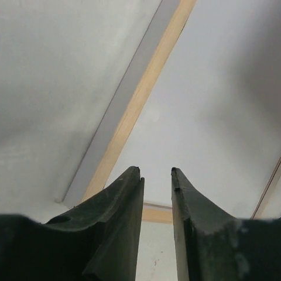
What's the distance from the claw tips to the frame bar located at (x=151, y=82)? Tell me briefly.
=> Close to 86 millimeters.
